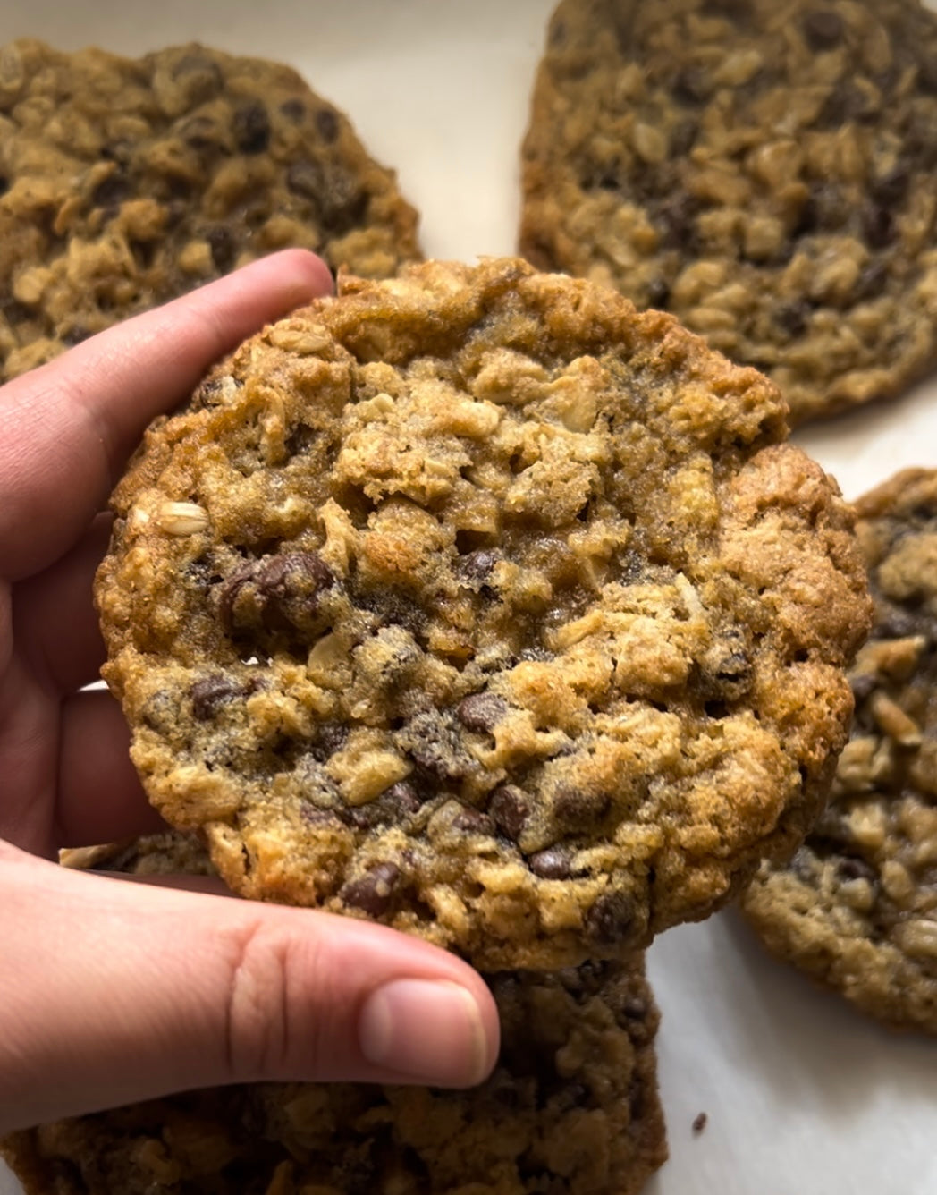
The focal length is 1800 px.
The chocolate chip at x=274, y=593 length?

15 mm

check: width of the oatmeal chocolate chip cookie at x=485, y=614 < 200 mm? Write 1 for yes and 0 for no.

1

How far should the jaws open to grab the chocolate chip at x=274, y=593?

9 mm

